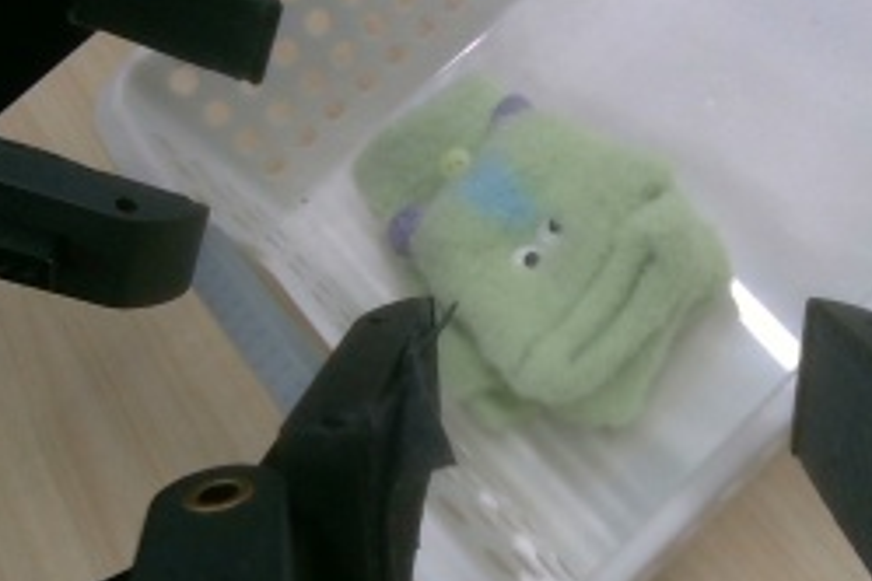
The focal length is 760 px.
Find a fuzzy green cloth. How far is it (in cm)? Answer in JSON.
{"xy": [551, 239], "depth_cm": 20.7}
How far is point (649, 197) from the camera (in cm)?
19.1
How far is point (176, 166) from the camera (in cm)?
21.9
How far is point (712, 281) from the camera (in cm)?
19.4
